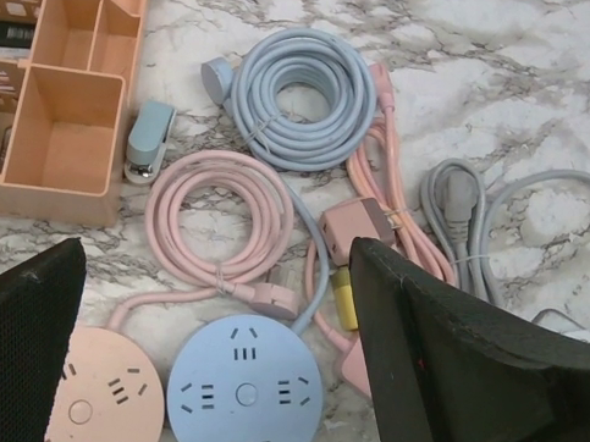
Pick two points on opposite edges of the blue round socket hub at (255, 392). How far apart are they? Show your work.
Actual size ≈ 10.7 cm
Endpoints: (167, 392), (323, 392)
Size in the image = 323 - 167 = 156 px
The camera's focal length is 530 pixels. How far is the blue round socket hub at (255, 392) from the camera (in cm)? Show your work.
Depth = focal length × actual size / size in the image = 530 × 10.7 / 156 = 36.4 cm
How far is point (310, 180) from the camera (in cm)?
44.5
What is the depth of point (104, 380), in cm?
34.8
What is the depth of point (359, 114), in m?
0.424
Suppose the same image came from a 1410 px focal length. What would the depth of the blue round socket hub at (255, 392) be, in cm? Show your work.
Depth = focal length × actual size / size in the image = 1410 × 10.7 / 156 = 96.7 cm
